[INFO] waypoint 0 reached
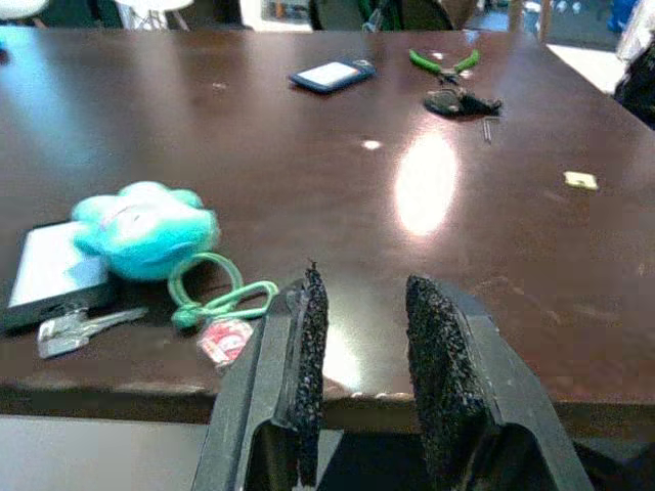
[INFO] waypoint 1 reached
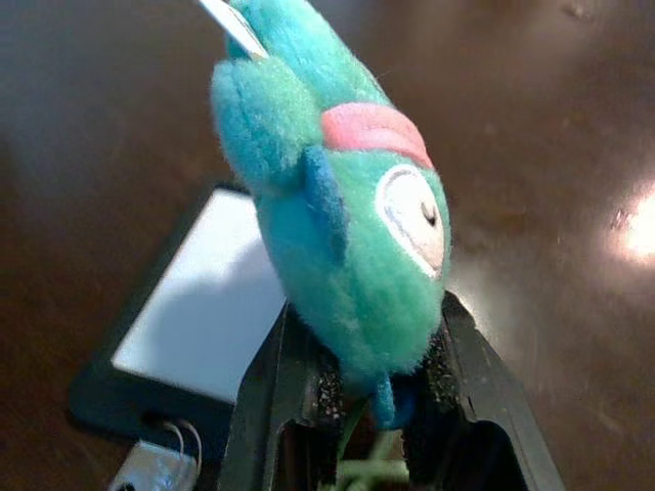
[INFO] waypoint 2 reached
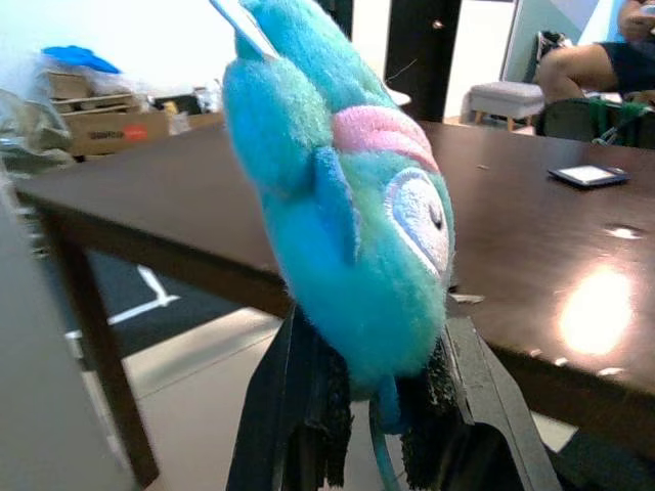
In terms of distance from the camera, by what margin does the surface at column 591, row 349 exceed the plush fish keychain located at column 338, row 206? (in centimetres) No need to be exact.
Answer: 21
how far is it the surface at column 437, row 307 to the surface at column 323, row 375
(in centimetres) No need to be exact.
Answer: 2
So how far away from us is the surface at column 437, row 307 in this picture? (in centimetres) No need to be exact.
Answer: 7
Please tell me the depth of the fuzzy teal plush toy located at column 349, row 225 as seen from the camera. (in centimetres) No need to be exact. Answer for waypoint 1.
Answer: 6
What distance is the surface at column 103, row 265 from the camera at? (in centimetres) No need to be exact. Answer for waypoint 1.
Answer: 14
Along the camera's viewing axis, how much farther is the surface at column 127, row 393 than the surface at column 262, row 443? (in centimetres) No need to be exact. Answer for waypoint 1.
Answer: 5
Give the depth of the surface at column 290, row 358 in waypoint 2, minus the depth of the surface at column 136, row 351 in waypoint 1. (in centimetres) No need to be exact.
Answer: -5
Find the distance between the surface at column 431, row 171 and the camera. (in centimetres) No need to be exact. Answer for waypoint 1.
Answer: 8
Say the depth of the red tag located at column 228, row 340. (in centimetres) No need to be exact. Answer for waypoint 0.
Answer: 21
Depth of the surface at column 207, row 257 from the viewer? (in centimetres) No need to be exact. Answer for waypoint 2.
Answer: 39
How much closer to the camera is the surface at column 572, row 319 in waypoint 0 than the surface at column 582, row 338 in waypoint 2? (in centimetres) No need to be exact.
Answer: 6
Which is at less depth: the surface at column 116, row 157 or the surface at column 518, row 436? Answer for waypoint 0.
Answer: surface at column 518, row 436
